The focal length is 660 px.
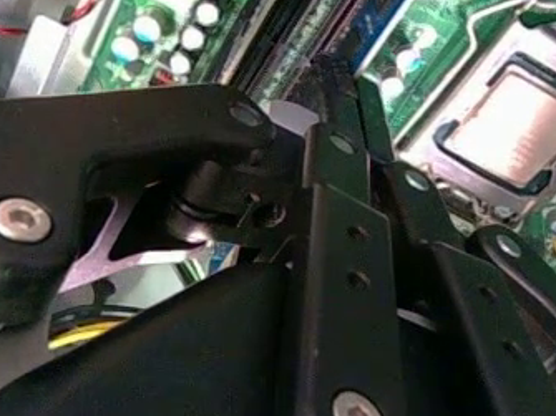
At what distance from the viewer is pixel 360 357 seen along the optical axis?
0.076 m

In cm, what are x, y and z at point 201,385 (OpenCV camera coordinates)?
(-0.8, 1.9, 7.2)

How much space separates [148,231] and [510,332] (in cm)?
6.1

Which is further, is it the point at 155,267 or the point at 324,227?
the point at 155,267

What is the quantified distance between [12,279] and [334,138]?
7.0cm

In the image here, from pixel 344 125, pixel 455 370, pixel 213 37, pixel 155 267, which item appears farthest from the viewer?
pixel 155 267

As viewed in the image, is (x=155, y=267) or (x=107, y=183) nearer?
(x=107, y=183)

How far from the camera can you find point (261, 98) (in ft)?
0.635

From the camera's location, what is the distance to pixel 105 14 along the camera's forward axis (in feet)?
0.644

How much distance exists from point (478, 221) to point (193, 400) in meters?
0.164

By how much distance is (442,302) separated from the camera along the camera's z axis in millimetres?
97

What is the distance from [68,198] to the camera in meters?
0.082

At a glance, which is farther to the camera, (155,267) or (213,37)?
(155,267)

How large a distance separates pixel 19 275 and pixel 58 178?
17 millimetres

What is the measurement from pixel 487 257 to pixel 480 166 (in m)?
0.088

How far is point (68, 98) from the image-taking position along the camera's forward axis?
0.321 ft

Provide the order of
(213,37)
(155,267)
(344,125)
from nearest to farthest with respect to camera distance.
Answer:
(344,125) < (213,37) < (155,267)

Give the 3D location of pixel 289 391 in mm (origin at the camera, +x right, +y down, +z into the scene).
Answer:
(1, 19, 70)

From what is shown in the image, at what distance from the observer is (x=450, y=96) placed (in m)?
0.187

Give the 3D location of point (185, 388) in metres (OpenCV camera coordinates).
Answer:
(-0.010, 0.019, 0.071)

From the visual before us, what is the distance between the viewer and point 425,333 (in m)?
0.096

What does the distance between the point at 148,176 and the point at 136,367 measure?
0.135 feet

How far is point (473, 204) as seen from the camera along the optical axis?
0.693ft
